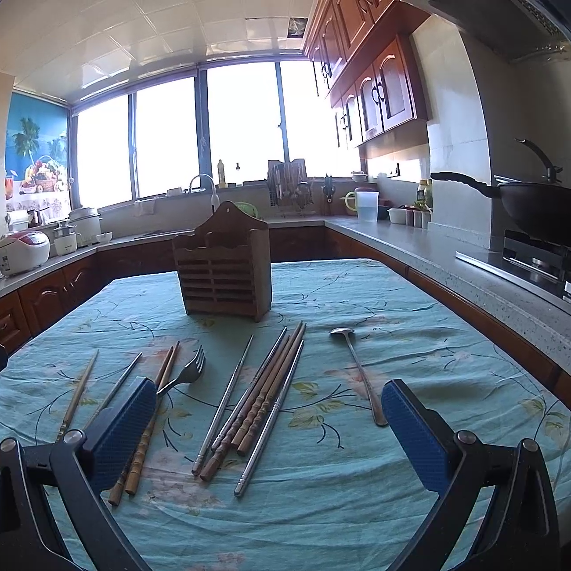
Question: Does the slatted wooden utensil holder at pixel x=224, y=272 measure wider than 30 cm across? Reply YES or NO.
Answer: NO.

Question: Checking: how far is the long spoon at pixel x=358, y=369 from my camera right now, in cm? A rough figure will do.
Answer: 27

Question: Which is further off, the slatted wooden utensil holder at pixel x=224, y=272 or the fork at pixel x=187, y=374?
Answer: slatted wooden utensil holder

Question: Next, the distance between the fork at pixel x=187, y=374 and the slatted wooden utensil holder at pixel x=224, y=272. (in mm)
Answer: 173

